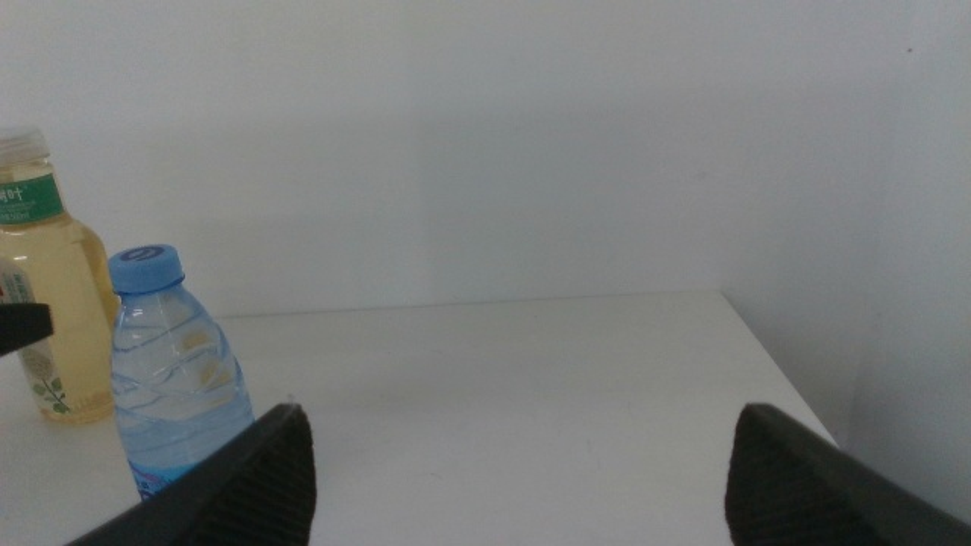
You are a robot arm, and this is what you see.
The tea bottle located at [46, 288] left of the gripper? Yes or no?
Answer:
Yes
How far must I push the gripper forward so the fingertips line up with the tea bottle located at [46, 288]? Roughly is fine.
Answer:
32cm
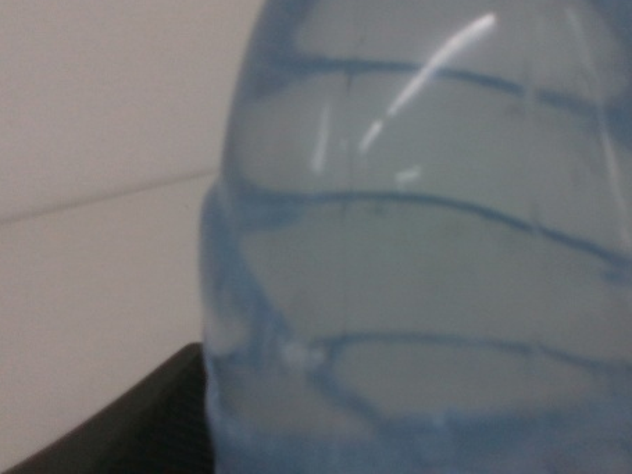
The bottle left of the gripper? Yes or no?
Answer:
No
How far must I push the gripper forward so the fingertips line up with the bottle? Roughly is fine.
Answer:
14cm
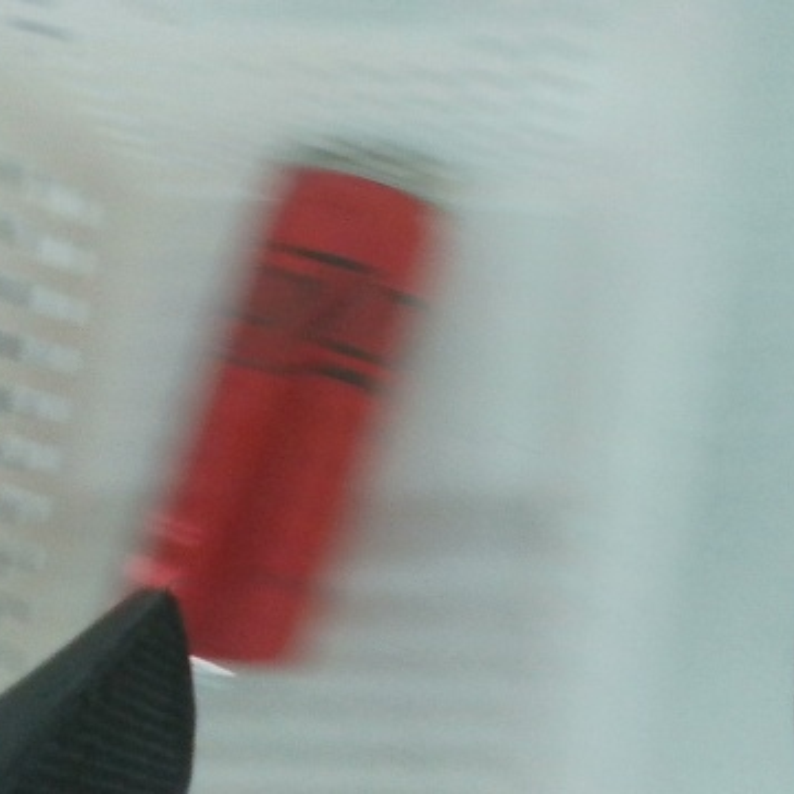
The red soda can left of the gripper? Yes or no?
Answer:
Yes
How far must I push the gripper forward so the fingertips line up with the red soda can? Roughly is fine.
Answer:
15cm
